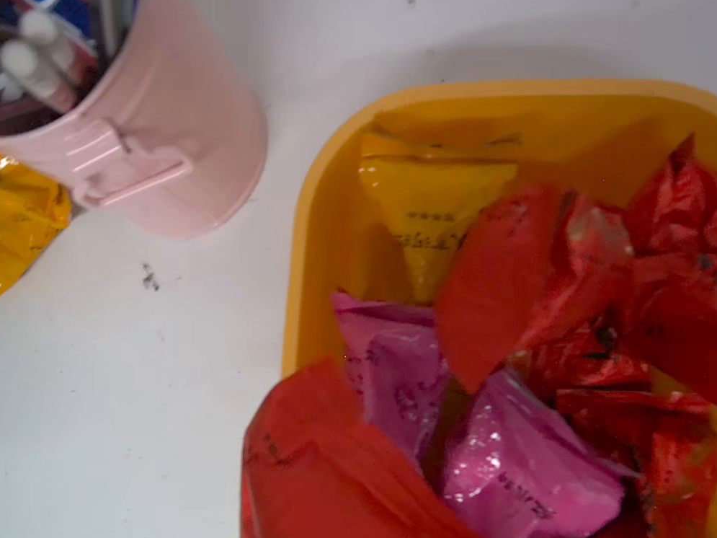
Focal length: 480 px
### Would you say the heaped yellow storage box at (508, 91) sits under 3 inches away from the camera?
no

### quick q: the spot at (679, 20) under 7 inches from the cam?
no

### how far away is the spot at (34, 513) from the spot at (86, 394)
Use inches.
2.6 inches

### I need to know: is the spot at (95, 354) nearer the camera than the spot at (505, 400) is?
no

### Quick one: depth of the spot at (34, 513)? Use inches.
9.2 inches

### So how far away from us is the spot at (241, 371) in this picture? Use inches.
9.3 inches

